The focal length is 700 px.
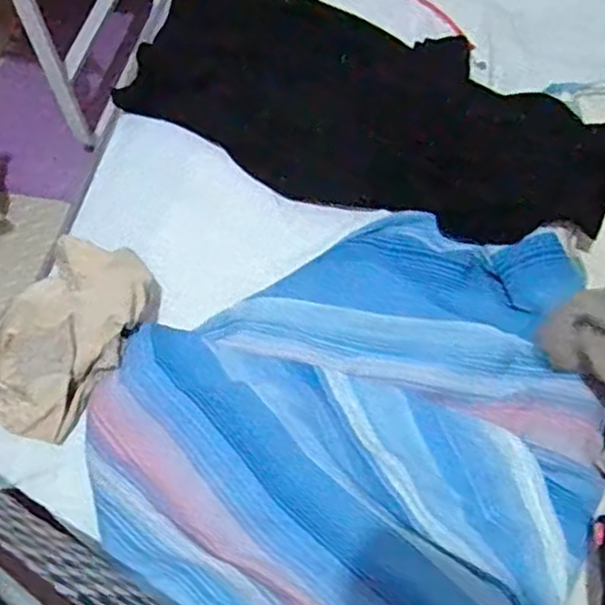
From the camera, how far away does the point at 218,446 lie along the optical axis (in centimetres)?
52.4

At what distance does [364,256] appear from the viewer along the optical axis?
0.626 metres

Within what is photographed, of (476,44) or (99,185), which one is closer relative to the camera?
(99,185)

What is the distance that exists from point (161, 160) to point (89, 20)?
2.269ft

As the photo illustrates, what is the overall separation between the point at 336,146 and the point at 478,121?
0.140 meters

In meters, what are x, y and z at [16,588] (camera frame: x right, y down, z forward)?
(-0.169, 0.169, 0.412)

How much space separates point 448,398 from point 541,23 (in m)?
0.487

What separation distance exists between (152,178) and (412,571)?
44.0cm

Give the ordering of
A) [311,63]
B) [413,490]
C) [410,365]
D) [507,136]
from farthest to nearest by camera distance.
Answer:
1. [311,63]
2. [507,136]
3. [410,365]
4. [413,490]

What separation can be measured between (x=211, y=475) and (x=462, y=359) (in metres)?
0.217

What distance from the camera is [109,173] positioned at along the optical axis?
717 millimetres

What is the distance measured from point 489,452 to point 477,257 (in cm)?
16.6

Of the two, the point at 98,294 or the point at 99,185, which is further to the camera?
the point at 99,185

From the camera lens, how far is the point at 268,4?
801 mm

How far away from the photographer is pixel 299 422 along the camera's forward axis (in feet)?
1.739

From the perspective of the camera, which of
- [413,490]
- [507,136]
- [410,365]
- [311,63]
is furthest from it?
[311,63]

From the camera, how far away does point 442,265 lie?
23.96 inches

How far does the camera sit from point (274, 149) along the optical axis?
0.720 metres

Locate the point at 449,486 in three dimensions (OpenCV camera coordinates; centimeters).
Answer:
(10.5, 13.2, 51.4)

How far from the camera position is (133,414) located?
1.780 ft

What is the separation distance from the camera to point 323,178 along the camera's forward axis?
2.305 feet

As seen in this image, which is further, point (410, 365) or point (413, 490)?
point (410, 365)

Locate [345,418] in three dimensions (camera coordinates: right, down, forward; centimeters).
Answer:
(3.2, 8.8, 53.9)
